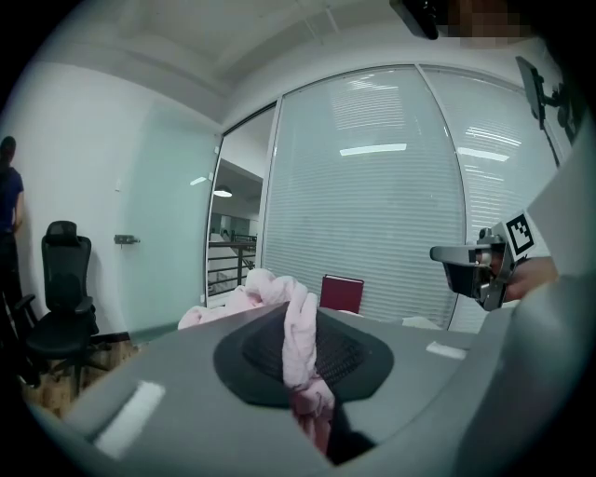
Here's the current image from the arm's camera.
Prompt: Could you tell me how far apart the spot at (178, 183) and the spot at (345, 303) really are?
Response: 70.9 inches

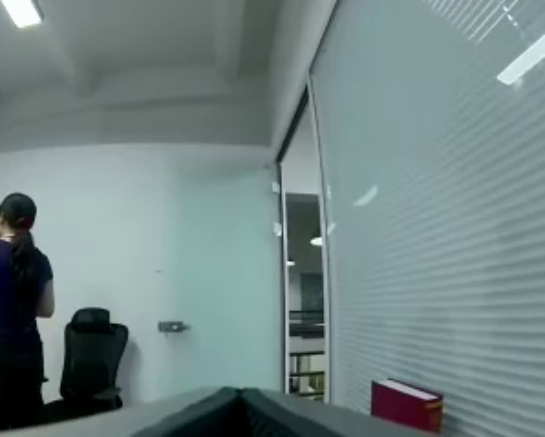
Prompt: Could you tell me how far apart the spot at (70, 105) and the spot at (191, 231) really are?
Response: 80.8 inches

